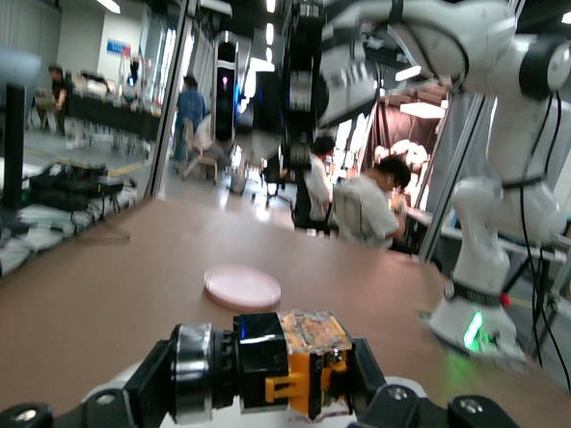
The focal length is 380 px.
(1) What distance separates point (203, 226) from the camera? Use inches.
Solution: 52 inches
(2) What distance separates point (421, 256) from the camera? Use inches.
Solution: 66 inches
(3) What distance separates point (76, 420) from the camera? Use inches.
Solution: 4 inches
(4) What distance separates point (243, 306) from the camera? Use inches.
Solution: 32 inches
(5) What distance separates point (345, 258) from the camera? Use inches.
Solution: 54 inches
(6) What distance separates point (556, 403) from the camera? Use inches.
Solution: 30 inches
